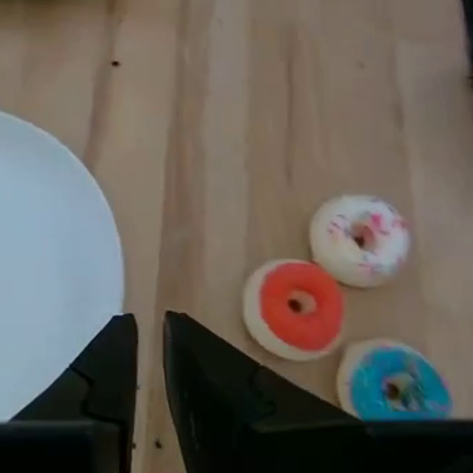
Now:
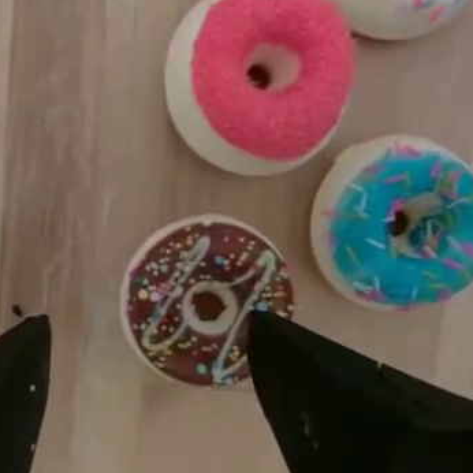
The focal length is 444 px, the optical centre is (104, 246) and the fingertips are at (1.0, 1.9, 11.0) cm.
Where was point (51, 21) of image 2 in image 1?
[176, 277]
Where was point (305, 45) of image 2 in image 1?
[316, 292]
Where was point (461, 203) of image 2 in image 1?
[424, 379]
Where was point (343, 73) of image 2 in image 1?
[339, 306]
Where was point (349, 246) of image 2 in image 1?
[363, 404]
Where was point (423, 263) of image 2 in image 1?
[408, 413]
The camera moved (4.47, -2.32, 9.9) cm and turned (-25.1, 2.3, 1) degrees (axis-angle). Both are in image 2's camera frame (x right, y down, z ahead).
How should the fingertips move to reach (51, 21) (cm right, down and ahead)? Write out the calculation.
Same point in image 1: (176, 277)
Lens distortion: small
Without the rotation = (176, 277) rotated by (25.1, -2.3, -1) degrees = (161, 74)
Disparity in x = 161 - 51 = 110 px
Pixels from centre = 161 - 104 = 57 px
Depth = (focal length * move right - pixels from centre * move ahead) / disparity = (444 * 4.47 - 57 * 9.9) / 110 = (1984.68 - 564.3) / 110 = 1420.38 / 110 = 12.9 cm
Right of the camera = (x - centre x) * depth / focal length = (51 - 104) * 12.9 / 444 = -1.5 cm
Down from the camera = (y - centre y) * depth / focal length = (21 - 246) * 12.9 / 444 = -6.5 cm
From the fingertips = (right, down, depth) - fingertips = (-1.5, -6.5, 12.9) - (1.0, 1.9, 11.0) = (-2.5, -8.4, 1.9) cm
Between the fingers? no
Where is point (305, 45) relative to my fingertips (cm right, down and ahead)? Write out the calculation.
Same point in image 1: (316, 292)
Lens distortion: small
Without the rotation = (316, 292) rotated by (25.1, -2.3, -1) degrees = (304, 89)
Disparity in y = 89 - 45 = 44 px
Pixels from centre = 89 - 246 = -157 px
Depth = (focal length * move down - pixels from centre * move ahead) / disparity = (444 * (-2.32) - (-157) * 9.9) / 44 = (-1030.08 - (-1554.3)) / 44 = 524.22 / 44 = 11.9 cm
Right of the camera = (x - centre x) * depth / focal length = (305 - 104) * 11.9 / 444 = 5.4 cm
Down from the camera = (y - centre y) * depth / focal length = (45 - 246) * 11.9 / 444 = -5.4 cm
From the fingertips = (right, down, depth) - fingertips = (5.4, -5.4, 11.9) - (1.0, 1.9, 11.0) = (4.4, -7.3, 0.9) cm
Between the fingers? no
